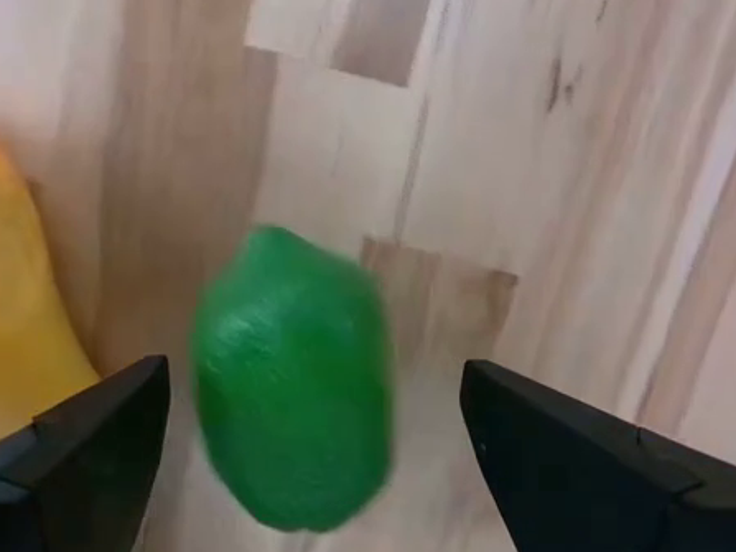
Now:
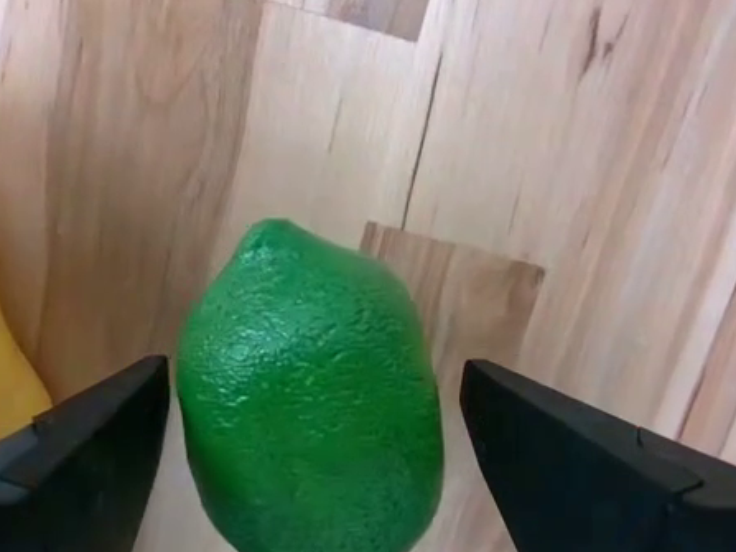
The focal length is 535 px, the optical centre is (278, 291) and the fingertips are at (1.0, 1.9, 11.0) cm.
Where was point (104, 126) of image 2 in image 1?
[148, 160]
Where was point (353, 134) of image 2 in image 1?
[353, 162]
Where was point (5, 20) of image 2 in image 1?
[68, 80]
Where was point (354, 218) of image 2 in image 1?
[355, 231]
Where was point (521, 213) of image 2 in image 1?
[497, 229]
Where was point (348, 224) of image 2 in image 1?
[349, 237]
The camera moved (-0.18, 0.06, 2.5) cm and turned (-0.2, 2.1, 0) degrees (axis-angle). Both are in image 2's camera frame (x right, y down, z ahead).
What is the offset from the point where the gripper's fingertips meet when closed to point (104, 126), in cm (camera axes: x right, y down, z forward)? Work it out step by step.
Same point in image 1: (148, 160)
Lens distortion: small
Without the rotation = (148, 160) rotated by (0.2, -2.1, 0) degrees = (127, 157)
Shift in y = 157 - 126 = 31 px
Pixels from centre = 157 - 291 = -134 px
Depth = (focal length * move down - pixels from centre * move ahead) / shift = (535 * 0.06 - (-134) * 2.5) / 31 = (32.1 - (-335)) / 31 = 367.1 / 31 = 11.8 cm
Right of the camera = (x - centre x) * depth / focal length = (104 - 278) * 11.8 / 535 = -3.8 cm
Down from the camera = (y - centre y) * depth / focal length = (126 - 291) * 11.8 / 535 = -3.6 cm
Offset = (right, down, depth) - fingertips = (-3.8, -3.6, 11.8) - (1.0, 1.9, 11.0) = (-4.8, -5.5, 0.8) cm
Between the fingers? no
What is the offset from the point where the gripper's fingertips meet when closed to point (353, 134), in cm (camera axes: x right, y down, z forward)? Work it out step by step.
Same point in image 1: (353, 162)
Lens distortion: small
Without the rotation = (353, 162) rotated by (0.2, -2.1, 0) degrees = (333, 161)
Shift in y = 161 - 134 = 27 px
Pixels from centre = 161 - 291 = -130 px
Depth = (focal length * move down - pixels from centre * move ahead) / shift = (535 * 0.06 - (-130) * 2.5) / 27 = (32.1 - (-325)) / 27 = 357.1 / 27 = 13.2 cm
Right of the camera = (x - centre x) * depth / focal length = (353 - 278) * 13.2 / 535 = 1.9 cm
Down from the camera = (y - centre y) * depth / focal length = (134 - 291) * 13.2 / 535 = -3.9 cm
Offset = (right, down, depth) - fingertips = (1.9, -3.9, 13.2) - (1.0, 1.9, 11.0) = (0.9, -5.8, 2.2) cm
Between the fingers? no
